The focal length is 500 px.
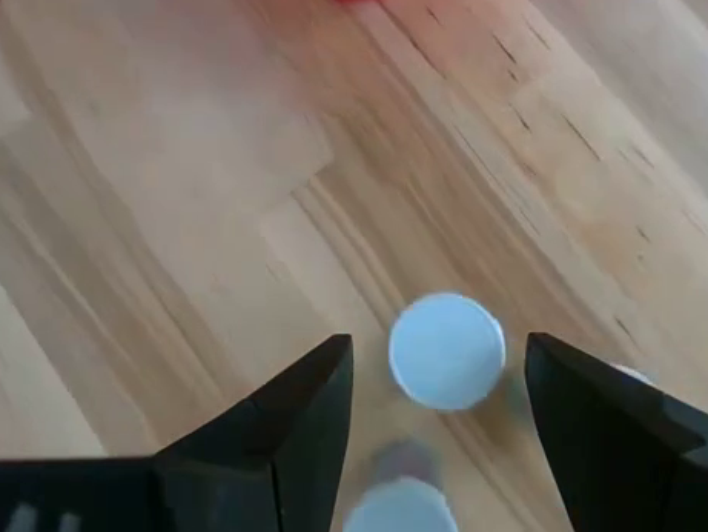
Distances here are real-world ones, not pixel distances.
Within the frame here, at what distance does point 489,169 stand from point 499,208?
15mm

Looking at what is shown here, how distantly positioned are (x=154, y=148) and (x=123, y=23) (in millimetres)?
55

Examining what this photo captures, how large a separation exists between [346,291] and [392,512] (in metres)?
0.08

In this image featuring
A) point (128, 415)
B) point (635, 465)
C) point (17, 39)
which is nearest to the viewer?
point (635, 465)

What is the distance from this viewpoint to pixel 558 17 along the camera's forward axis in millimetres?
178

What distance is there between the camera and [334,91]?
0.19 metres

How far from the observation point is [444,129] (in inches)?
7.00

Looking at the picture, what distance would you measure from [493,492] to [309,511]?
0.10m

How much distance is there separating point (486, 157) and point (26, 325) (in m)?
0.18

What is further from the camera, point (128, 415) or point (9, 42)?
point (9, 42)

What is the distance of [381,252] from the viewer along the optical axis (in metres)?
0.17

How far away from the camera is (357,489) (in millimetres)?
162

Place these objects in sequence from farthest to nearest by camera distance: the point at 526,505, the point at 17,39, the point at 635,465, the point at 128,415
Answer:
1. the point at 17,39
2. the point at 128,415
3. the point at 526,505
4. the point at 635,465

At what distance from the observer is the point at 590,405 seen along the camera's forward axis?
7.3 cm

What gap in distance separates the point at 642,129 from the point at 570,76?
0.03 meters

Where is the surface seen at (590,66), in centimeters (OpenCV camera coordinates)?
(8.6, -7.2, 17.3)

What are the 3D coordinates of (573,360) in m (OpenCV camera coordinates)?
(0.039, 0.017, 0.084)

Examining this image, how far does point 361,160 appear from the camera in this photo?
0.593 feet

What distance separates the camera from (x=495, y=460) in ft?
0.51

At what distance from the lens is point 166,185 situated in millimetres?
191

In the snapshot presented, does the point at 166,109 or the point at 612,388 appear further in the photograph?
the point at 166,109

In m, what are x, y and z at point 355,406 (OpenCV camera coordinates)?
(0.001, 0.047, 0.167)

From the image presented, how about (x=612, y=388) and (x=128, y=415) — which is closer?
(x=612, y=388)
